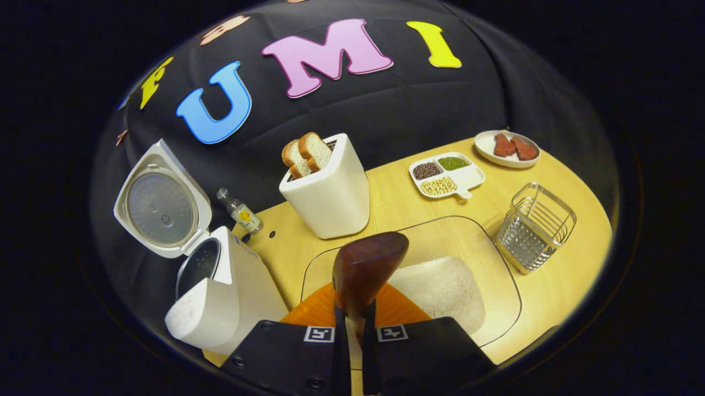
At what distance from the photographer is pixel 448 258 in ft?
0.721

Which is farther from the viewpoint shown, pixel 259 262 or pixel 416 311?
pixel 259 262

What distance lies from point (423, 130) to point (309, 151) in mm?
455

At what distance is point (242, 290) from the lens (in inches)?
6.35

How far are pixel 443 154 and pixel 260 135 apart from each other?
1.806 ft

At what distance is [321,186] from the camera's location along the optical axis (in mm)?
265

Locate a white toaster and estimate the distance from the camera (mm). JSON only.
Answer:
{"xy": [330, 192], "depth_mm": 274}

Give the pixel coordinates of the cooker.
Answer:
(220, 308)

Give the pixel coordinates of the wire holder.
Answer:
(534, 226)

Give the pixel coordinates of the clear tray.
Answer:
[498, 269]

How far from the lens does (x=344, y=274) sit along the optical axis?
7.6 centimetres

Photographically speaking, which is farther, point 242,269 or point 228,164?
point 228,164

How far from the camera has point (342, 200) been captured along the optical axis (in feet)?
0.943

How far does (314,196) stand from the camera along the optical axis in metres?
0.276

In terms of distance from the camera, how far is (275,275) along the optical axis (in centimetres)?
32.5

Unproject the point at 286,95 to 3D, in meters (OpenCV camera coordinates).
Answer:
(-0.200, -0.366, 0.406)

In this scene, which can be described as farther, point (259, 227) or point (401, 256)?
point (259, 227)

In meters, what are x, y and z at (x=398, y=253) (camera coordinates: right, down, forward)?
(0.021, 0.027, 0.077)

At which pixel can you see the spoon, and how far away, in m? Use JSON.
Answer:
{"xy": [366, 267], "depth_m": 0.073}

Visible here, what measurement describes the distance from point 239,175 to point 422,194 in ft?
1.980

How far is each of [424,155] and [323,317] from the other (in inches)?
20.38

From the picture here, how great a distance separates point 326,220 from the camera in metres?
0.315
